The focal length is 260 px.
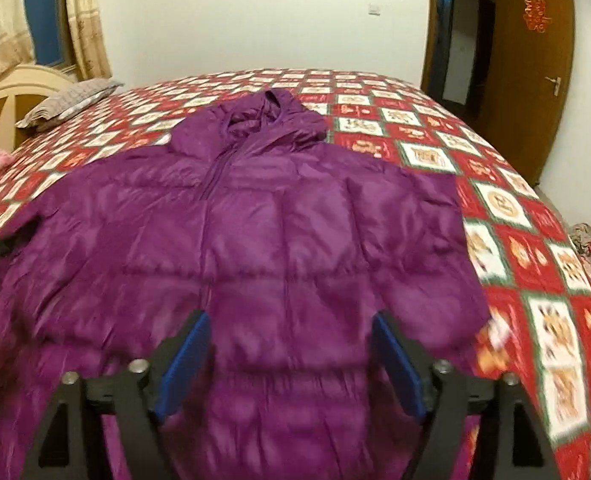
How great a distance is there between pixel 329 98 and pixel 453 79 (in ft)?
12.364

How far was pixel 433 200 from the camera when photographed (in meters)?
0.208

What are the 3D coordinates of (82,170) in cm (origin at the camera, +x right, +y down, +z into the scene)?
(-30.1, -10.2, 26.9)

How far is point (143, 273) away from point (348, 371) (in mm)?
153

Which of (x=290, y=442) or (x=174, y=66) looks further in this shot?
(x=174, y=66)

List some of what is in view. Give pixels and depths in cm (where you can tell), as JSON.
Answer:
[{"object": "cream headboard", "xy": [12, 96]}, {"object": "wooden door", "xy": [531, 75]}, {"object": "purple hooded puffer jacket", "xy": [263, 236], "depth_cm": 18.7}, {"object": "grey pillow", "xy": [72, 100]}]

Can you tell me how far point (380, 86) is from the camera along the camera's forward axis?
70.0 cm

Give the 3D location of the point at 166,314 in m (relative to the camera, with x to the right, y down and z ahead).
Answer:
(-0.081, 0.047, 0.145)

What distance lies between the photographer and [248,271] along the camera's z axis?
164 mm

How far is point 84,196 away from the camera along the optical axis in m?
0.230

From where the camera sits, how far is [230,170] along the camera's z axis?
0.866 ft

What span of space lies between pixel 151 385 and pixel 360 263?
0.436 ft

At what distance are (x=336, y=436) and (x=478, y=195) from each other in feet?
1.050

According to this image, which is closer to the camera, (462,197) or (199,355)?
(199,355)

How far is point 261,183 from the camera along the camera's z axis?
244mm

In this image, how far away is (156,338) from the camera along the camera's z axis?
0.435 ft

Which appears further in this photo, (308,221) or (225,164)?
(225,164)

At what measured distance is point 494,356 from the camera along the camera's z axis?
0.435 feet
